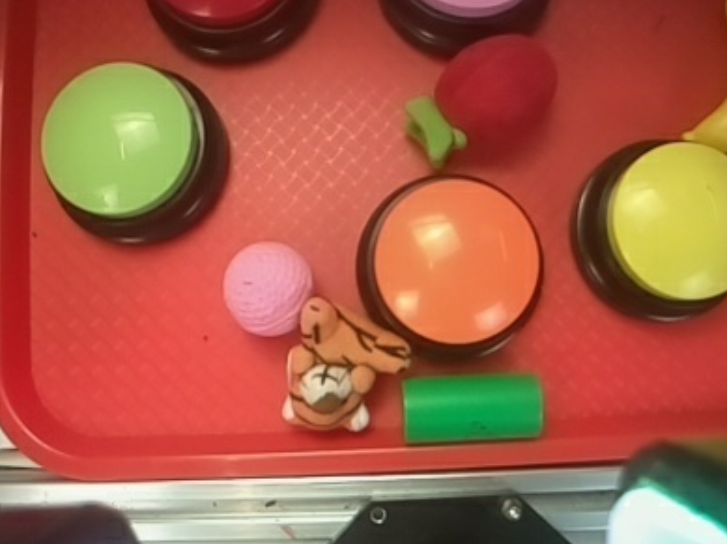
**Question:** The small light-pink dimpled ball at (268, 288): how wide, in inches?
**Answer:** 1.4 inches

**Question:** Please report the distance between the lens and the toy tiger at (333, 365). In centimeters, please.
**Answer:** 27.1 centimeters

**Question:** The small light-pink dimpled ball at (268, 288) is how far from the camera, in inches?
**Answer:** 10.4 inches

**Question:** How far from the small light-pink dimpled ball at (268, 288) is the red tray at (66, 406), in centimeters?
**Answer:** 11.9 centimeters

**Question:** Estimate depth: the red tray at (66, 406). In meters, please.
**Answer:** 0.290 meters

